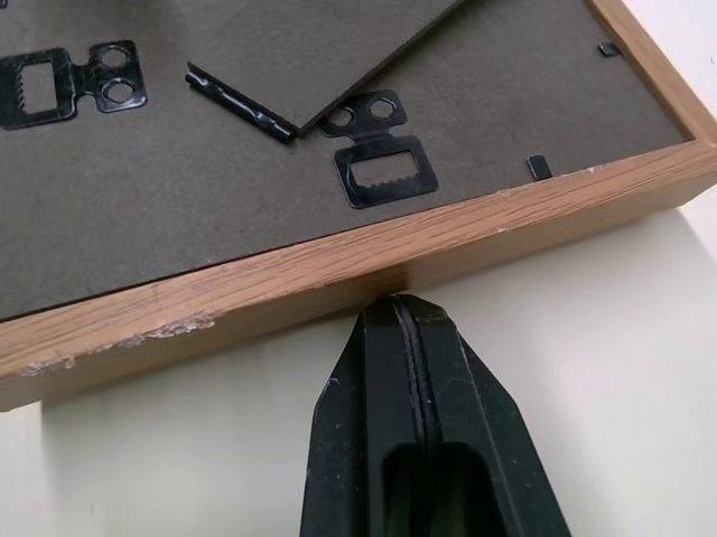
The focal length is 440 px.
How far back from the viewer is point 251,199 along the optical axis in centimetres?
8.8

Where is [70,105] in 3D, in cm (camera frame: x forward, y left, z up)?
(9.5, 6.2, 3.5)

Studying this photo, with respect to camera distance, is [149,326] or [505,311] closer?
[149,326]

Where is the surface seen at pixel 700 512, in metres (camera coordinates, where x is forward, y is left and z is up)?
(0.093, -0.074, -0.052)

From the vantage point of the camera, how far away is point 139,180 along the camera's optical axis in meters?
0.088

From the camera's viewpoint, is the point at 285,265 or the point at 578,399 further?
the point at 578,399

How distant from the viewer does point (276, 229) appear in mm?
85

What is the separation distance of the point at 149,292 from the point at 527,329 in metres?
0.085

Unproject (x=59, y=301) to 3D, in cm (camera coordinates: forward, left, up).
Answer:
(7.6, 5.1, -0.6)

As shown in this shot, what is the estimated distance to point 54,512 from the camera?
0.286 feet

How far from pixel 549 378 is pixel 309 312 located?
0.195 feet

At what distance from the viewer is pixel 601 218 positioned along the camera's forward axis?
10.2cm

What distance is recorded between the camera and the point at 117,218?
0.275 ft

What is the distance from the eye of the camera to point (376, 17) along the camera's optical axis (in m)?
0.115

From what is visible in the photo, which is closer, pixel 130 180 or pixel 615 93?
pixel 130 180

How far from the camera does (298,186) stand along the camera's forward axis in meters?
0.091

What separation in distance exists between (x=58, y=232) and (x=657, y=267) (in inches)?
5.61

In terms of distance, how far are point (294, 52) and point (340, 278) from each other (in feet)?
0.187

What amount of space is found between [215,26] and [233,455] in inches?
4.06

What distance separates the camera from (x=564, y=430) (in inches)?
3.88

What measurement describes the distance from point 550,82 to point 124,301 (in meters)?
0.110
